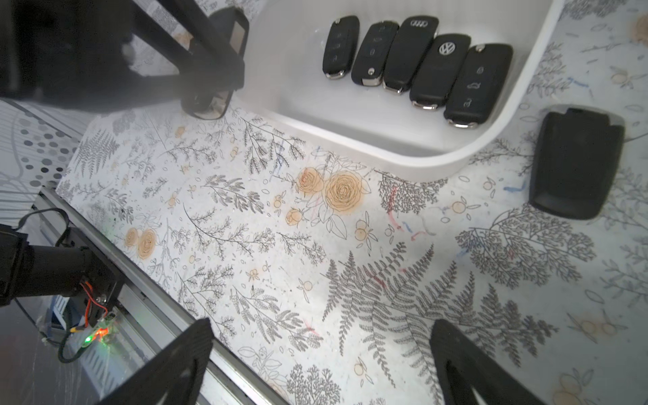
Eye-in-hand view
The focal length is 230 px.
Query: How far forward until the jaws are level with the slim dark key @ (439, 68)? Answer in a sentence.
Result: Counting only the direction the gripper points, the slim dark key @ (439, 68) is ahead of the jaw tips by 15.9 centimeters.
Query: What's the horizontal offset of the small flip key @ (379, 38) from the tool tip in this view? Answer in a sentence.
Result: The off-center distance of the small flip key @ (379, 38) from the gripper centerline is 5.6 centimeters to the right.
Query: I need to know whether the car key @ (478, 86) is less than 44 centimeters from the hand's fingertips.
Result: yes
Query: Please report the left/right offset of the slim dark key @ (439, 68) from the gripper. Answer in a sentence.
Result: Centering the tool tip on the slim dark key @ (439, 68) calls for a sideways translation of 10.0 centimeters to the right.
Query: How far forward must the end effector still travel before its fingertips draw level with the small flip key @ (379, 38)? Answer in a sentence.
Result: Along the gripper's pointing direction, the small flip key @ (379, 38) lies ahead of the fingertips by 20.7 centimeters.
Query: Vertical misalignment, gripper frame, to the small flip key @ (379, 38): how much and which way? Answer in a sentence.
Result: To line the gripper up with the small flip key @ (379, 38) in its own frame, it must move 12.3 centimeters up.
